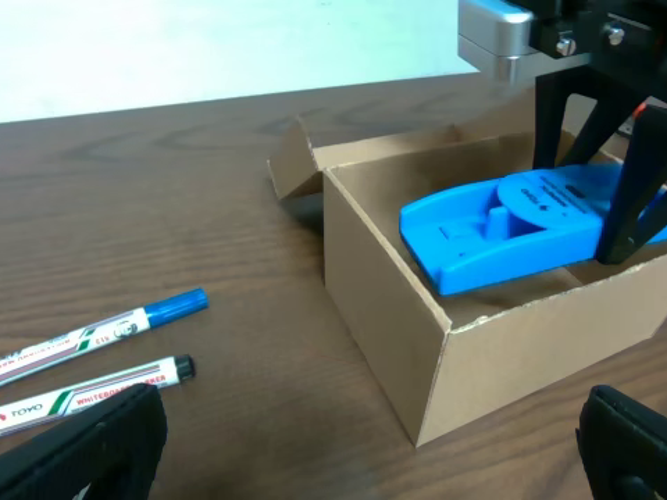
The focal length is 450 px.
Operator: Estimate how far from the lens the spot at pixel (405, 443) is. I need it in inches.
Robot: 9.5 in
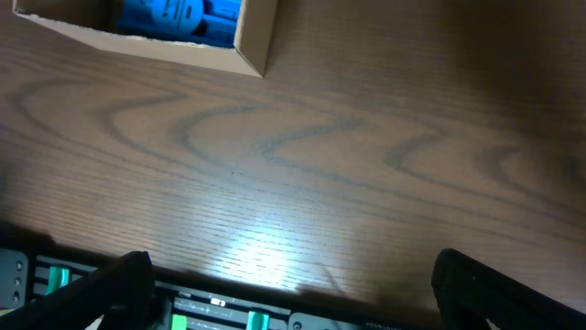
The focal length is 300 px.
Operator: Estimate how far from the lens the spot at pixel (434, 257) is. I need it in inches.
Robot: 12.4 in
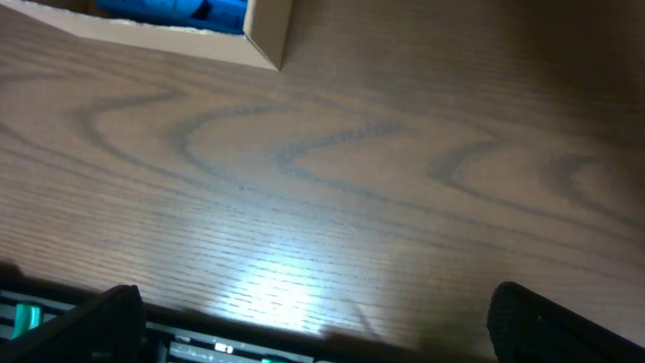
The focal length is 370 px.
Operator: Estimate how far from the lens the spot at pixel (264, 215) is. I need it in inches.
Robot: 12.9 in
